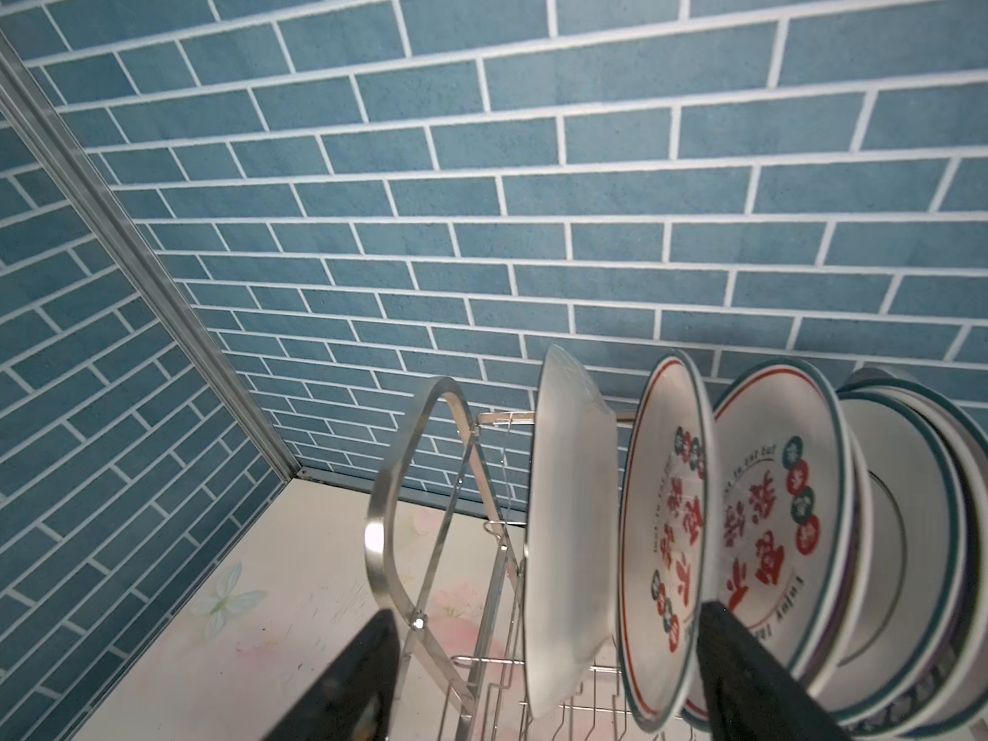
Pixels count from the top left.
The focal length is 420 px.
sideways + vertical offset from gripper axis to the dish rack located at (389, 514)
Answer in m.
0.092 meters left and 0.091 meters down
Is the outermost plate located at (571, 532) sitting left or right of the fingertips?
right
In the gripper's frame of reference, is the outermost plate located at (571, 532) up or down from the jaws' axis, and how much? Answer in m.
0.060 meters down
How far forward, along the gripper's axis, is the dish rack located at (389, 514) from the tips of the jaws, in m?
0.130 meters
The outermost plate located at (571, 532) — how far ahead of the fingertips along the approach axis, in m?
0.086 meters
